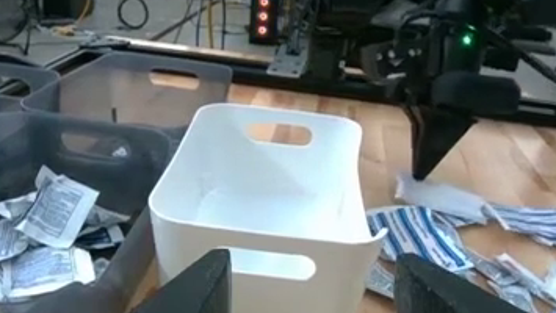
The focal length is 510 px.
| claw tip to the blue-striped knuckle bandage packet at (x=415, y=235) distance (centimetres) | 32.2 |
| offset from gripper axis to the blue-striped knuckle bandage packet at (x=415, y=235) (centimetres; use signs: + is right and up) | 10.6, -12.4 |
